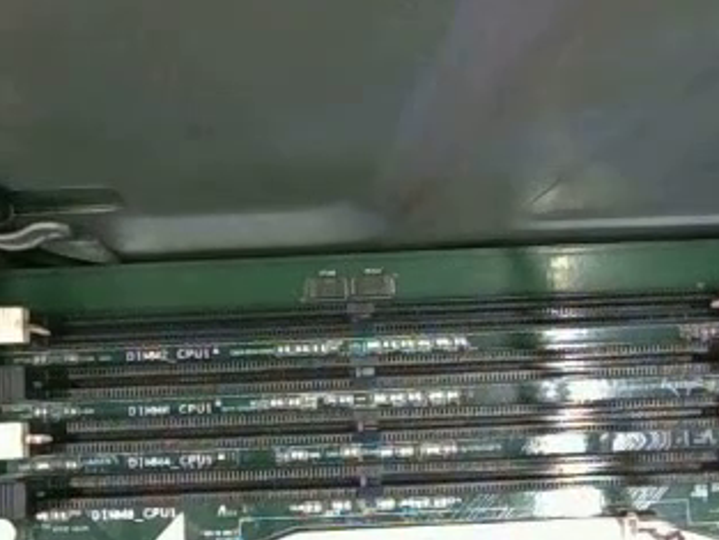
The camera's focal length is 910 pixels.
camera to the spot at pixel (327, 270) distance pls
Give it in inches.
It's 7.0 inches away.
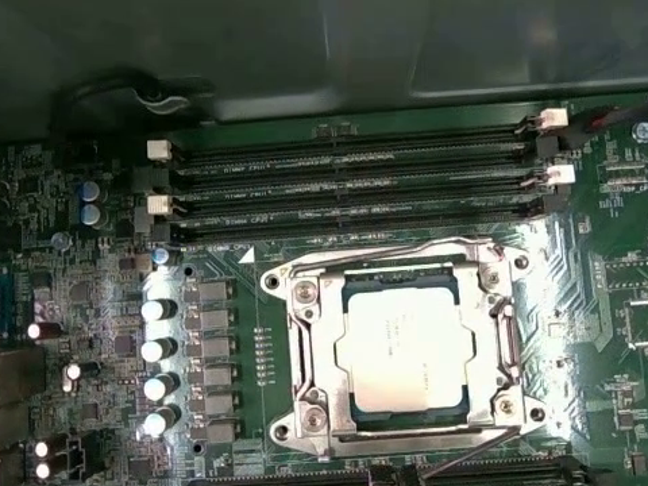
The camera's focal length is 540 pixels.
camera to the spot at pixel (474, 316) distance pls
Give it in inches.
It's 7.6 inches away.
